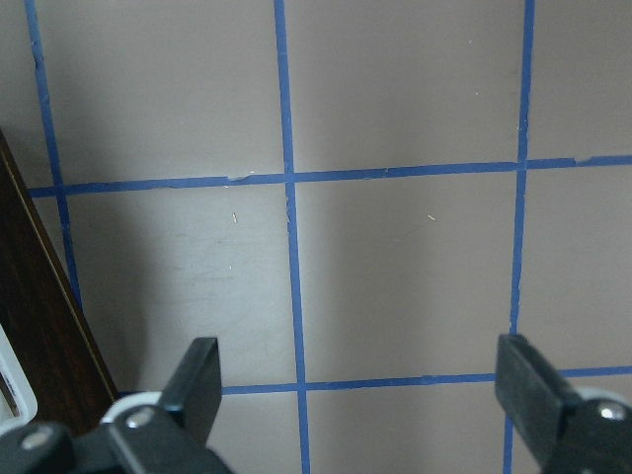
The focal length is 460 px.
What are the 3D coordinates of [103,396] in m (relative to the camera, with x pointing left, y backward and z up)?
(0.235, -0.491, -0.172)

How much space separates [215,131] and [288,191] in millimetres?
94

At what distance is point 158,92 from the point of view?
0.456m

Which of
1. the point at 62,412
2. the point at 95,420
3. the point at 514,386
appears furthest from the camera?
the point at 95,420

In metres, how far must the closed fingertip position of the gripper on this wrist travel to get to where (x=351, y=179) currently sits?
0.331

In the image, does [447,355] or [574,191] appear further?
[447,355]

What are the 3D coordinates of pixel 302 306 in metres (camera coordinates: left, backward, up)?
(0.023, -0.505, -0.078)

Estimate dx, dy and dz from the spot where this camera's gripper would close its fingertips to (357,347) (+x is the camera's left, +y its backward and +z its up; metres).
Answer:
(-0.027, -0.356, -0.086)

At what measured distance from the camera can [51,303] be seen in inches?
18.00

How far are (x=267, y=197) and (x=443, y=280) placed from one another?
0.686 ft

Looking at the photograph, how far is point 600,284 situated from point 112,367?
1.794 ft

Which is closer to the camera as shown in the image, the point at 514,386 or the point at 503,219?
the point at 514,386

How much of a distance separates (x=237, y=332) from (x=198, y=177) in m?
0.174

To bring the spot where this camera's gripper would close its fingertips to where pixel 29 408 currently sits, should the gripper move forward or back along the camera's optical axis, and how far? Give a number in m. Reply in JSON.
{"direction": "forward", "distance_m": 0.198}

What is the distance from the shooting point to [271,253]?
49.2 centimetres

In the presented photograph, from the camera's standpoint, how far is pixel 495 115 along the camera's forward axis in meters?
0.462

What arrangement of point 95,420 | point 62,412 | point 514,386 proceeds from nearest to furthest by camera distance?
1. point 514,386
2. point 62,412
3. point 95,420

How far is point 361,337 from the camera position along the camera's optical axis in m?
0.512

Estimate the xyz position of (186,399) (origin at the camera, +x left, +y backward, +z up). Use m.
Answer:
(0.033, -0.111, -0.039)

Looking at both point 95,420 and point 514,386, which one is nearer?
point 514,386

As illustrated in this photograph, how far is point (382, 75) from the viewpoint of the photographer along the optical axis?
0.454 m

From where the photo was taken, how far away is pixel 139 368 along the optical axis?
1.698ft

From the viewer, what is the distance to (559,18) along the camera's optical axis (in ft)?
1.455

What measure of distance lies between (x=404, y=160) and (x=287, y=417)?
0.318 metres

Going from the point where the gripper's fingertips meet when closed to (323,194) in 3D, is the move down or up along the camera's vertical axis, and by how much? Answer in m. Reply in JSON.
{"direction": "up", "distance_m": 0.082}

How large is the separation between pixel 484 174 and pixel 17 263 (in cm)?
46.1

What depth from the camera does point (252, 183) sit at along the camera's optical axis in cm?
47.6
